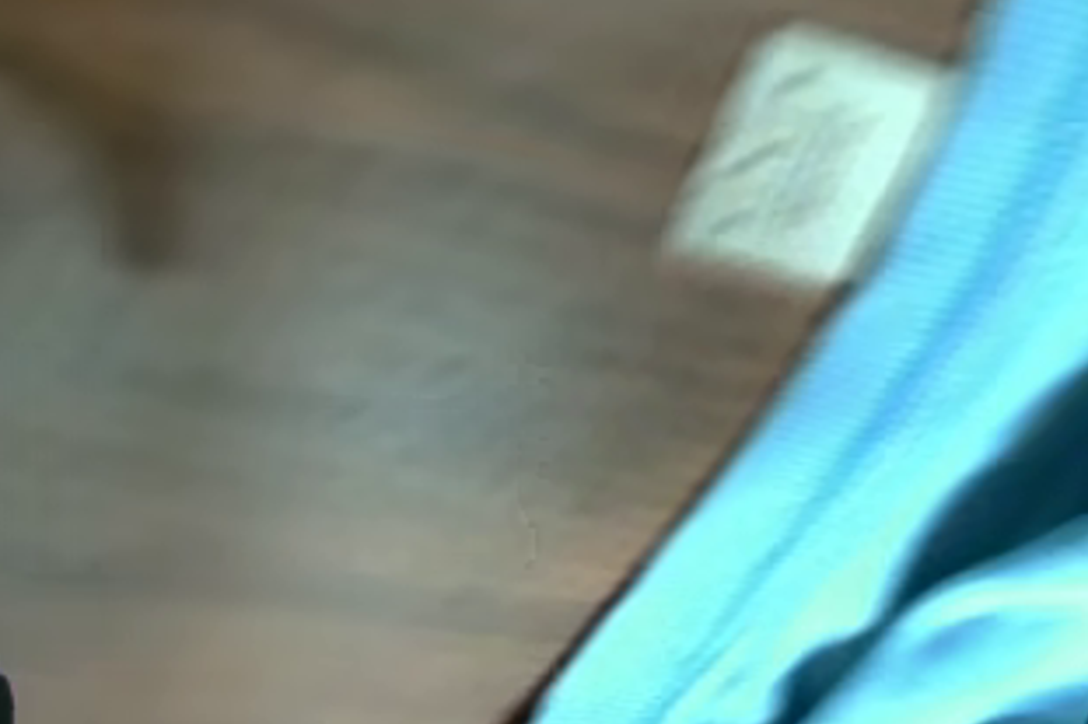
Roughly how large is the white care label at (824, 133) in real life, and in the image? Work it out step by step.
Actual size ≈ 2.7 cm
Edge pixels: (760, 269), (867, 45)
Size in pixels = sqrt((867 - 760)^2 + (269 - 45)^2) = 248 px
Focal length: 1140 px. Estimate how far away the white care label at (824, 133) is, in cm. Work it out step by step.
Depth = focal length * actual size / size in pixels = 1140 * 2.7 / 248 = 12.4 cm
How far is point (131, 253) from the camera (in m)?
0.118
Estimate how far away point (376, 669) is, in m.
0.160
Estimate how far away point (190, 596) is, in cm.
14.6
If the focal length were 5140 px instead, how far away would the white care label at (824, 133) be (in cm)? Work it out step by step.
Depth = focal length * actual size / size in pixels = 5140 * 2.7 / 248 = 56.0 cm
